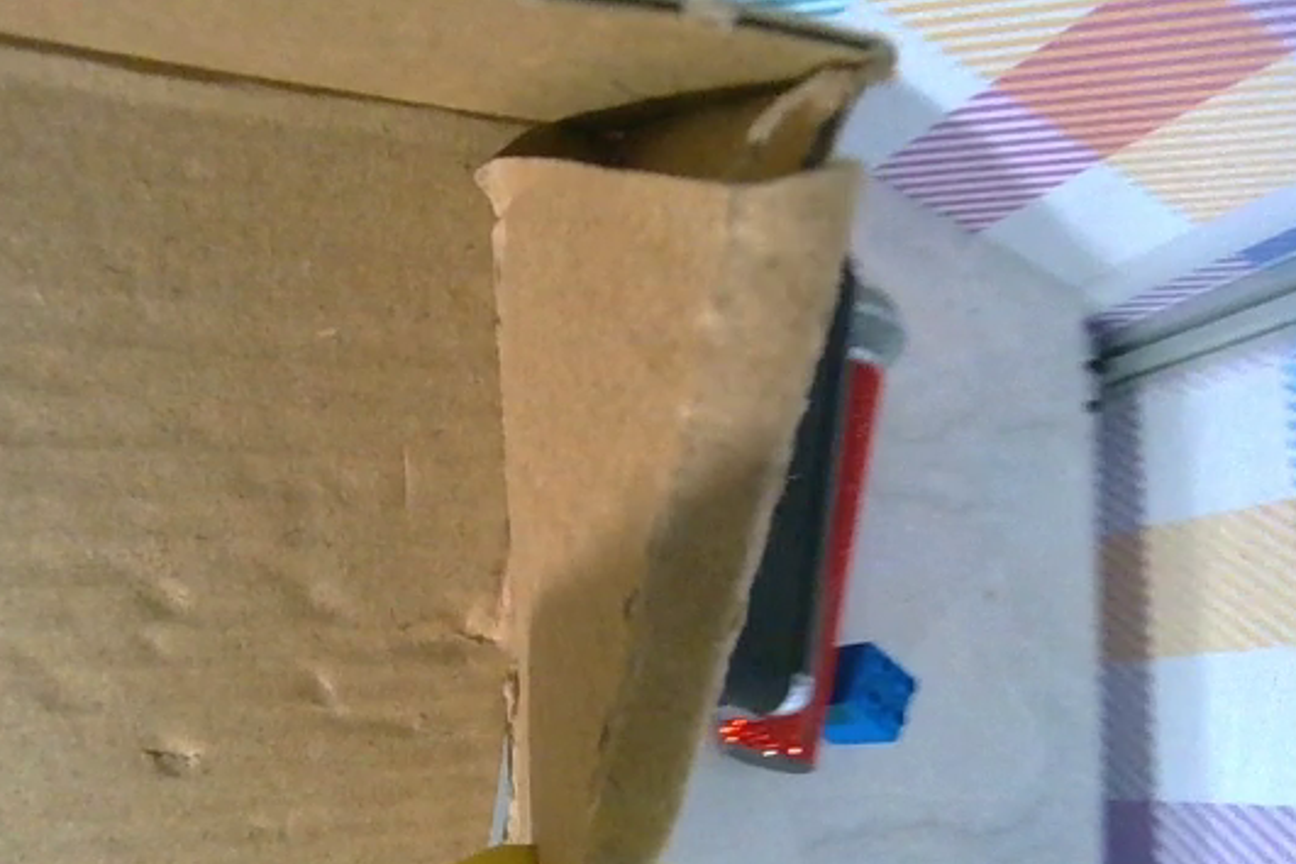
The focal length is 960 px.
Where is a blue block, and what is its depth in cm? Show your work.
Location: (870, 704)
Edge pixels: (861, 744), (880, 650)
Size in the image = sqrt((880 - 861)^2 + (744 - 650)^2) = 96 px
True size: about 4.1 cm
Depth = focal length * true size / size in the image = 960 * 4.1 / 96 = 41.0 cm
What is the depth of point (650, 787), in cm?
5.7
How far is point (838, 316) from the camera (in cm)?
39.9
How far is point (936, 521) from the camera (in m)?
0.503
